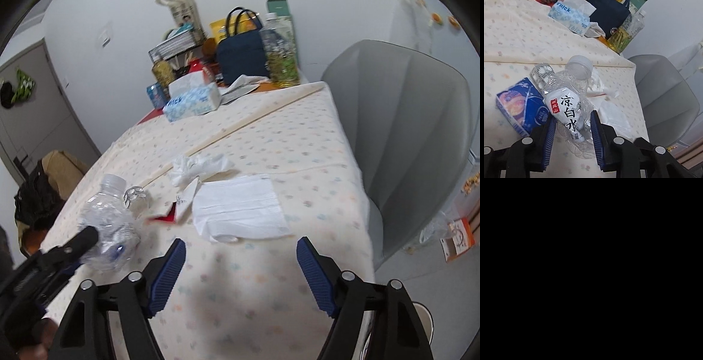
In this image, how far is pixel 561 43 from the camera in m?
0.336

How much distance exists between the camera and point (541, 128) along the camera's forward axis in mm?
91

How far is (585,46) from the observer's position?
390 millimetres

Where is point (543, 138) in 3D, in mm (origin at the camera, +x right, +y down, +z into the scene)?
(-30, 32, 80)

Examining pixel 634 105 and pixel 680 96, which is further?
pixel 680 96

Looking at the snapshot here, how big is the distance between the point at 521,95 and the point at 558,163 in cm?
9.2

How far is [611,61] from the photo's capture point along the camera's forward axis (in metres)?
0.427

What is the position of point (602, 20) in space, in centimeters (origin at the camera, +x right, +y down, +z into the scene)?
(5.0, -31.9, 60.5)

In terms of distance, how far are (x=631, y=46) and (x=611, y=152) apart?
1087 mm

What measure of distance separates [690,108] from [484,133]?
0.697 meters

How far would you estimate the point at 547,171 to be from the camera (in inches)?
5.23

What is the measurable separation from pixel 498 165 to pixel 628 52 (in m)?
1.134

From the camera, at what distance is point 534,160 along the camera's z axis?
6.3cm

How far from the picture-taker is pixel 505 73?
0.565 feet

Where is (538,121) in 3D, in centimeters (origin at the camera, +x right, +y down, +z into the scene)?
(-6.1, 3.8, 14.6)

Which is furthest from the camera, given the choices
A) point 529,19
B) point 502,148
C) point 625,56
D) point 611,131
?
point 625,56

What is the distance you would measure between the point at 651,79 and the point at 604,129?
66.0 cm

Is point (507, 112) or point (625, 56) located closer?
point (507, 112)

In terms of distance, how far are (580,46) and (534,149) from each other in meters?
0.344

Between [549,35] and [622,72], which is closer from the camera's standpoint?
[549,35]

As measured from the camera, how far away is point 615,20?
601 mm

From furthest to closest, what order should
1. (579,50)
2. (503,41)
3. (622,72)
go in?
(622,72)
(579,50)
(503,41)

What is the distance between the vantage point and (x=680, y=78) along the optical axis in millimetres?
640
